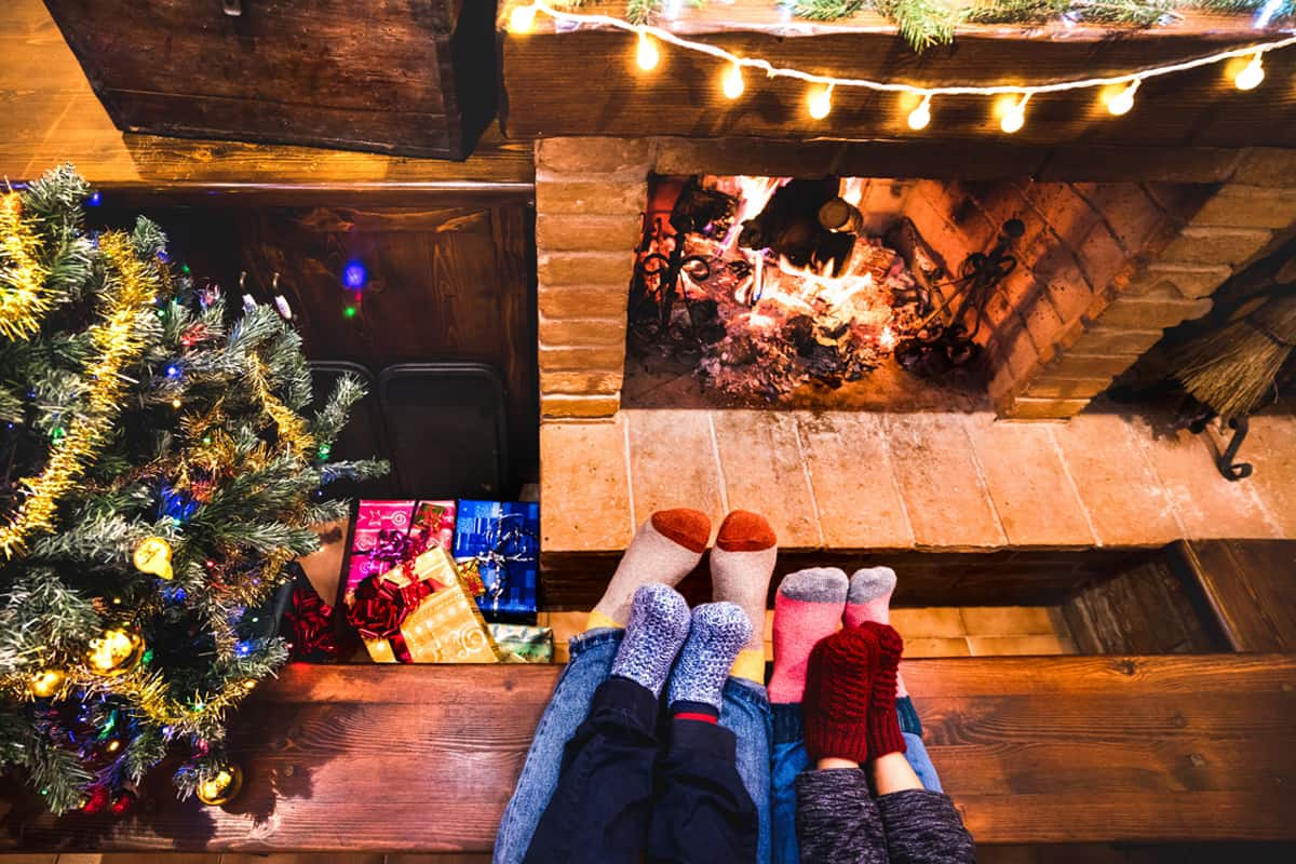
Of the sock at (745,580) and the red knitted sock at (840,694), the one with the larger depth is the sock.
